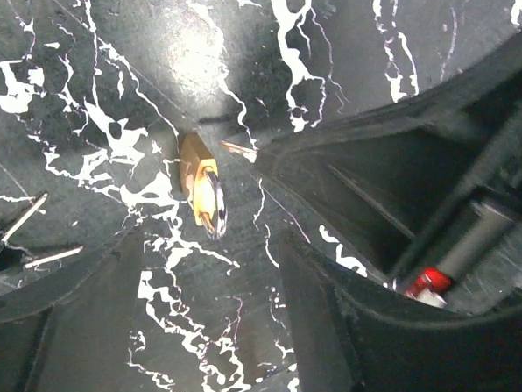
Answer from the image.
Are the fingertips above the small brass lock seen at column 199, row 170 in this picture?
Nope.
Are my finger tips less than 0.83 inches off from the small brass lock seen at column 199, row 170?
Nope.
